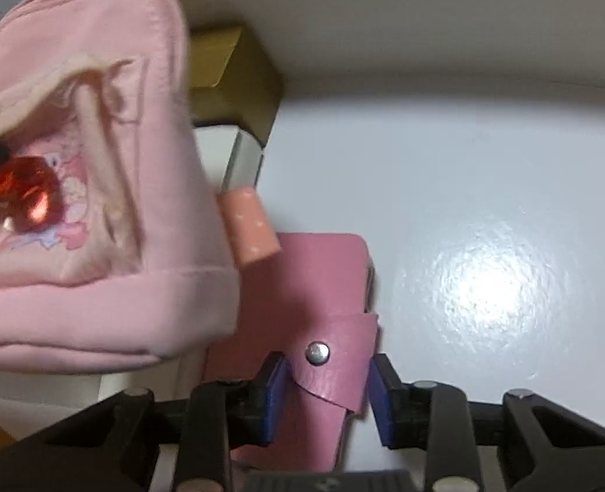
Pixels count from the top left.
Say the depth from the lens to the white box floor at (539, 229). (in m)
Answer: ~0.177 m
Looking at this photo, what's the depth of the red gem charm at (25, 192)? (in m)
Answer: ~0.089 m
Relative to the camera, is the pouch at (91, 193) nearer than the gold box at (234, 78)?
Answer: Yes
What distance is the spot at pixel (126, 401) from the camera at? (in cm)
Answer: ~8.5 cm
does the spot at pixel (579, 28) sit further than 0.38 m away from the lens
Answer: No
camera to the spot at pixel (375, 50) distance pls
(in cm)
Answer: ~21.4 cm
